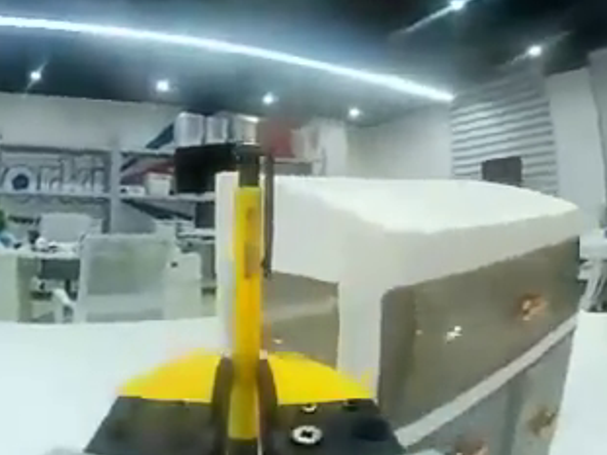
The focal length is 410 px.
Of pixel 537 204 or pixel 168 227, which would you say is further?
pixel 168 227

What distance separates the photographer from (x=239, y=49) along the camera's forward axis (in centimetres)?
356.4

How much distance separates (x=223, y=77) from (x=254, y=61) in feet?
1.812

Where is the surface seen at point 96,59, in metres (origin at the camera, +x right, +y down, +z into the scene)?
(-2.206, -1.763, 3.747)

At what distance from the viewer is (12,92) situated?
389.7 cm

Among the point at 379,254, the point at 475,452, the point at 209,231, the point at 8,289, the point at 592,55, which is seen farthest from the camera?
the point at 592,55

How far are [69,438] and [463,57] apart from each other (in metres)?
4.907

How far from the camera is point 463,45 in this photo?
12.931 feet

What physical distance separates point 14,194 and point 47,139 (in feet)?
2.626

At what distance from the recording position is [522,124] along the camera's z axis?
4447 mm

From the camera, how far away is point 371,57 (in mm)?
4216

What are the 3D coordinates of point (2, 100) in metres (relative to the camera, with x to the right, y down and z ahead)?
(-3.604, -1.419, 3.823)

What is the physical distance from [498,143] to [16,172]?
5852 millimetres

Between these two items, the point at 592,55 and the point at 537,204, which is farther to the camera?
the point at 592,55

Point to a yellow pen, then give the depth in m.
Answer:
[242, 289], 0.111 m

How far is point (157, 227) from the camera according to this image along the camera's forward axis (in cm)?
468.6

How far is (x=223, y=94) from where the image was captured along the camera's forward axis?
16.836 feet

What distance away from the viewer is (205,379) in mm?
95
